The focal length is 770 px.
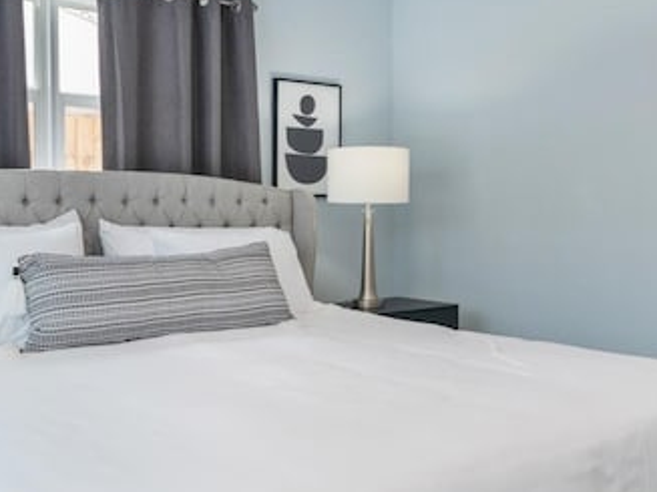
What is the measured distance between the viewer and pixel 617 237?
12.4 feet

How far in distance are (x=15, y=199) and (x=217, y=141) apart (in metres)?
1.05

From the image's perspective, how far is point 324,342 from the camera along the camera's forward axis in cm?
248

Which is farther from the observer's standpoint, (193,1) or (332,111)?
(332,111)

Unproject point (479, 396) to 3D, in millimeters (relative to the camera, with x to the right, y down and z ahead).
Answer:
(333, 339, 1838)

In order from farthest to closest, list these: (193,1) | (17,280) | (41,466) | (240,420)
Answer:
(193,1), (17,280), (240,420), (41,466)

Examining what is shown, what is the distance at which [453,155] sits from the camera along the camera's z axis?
174 inches

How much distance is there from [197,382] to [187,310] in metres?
0.71

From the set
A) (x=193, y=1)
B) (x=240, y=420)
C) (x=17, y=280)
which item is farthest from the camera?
(x=193, y=1)

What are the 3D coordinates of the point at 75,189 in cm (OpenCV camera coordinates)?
(-104, -23, 308)

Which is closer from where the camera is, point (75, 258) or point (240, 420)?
point (240, 420)

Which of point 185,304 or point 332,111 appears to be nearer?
point 185,304

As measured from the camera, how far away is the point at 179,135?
3.46 m

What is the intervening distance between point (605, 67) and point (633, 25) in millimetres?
214

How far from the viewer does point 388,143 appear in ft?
15.3

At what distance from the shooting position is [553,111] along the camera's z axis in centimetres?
398

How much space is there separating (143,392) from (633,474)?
105 centimetres

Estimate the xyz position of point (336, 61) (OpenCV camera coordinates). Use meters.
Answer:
(0.04, -1.04, 4.35)

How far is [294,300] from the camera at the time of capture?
3218 mm

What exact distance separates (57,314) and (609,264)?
103 inches

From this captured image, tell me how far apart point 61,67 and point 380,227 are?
2126 mm

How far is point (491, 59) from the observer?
13.9 feet

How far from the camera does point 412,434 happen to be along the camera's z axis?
59.8 inches
